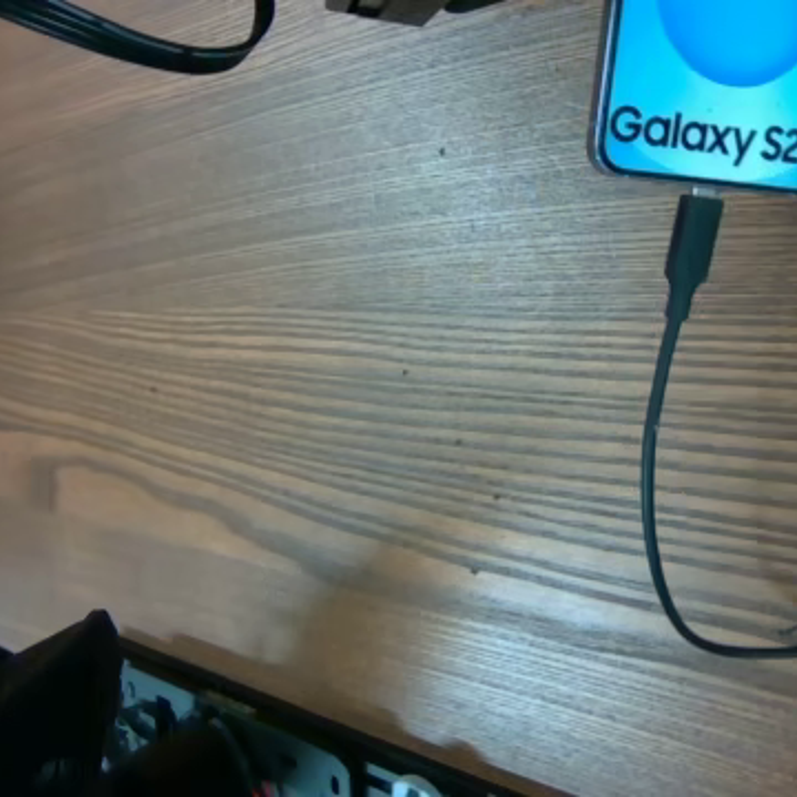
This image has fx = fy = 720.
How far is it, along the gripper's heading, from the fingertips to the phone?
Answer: In the gripper's forward direction, the gap from the tips to the phone measures 12.2 cm.
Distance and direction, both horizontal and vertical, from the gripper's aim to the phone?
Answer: To face the phone head-on, the hand should translate 6.3 cm right and 6.9 cm up.
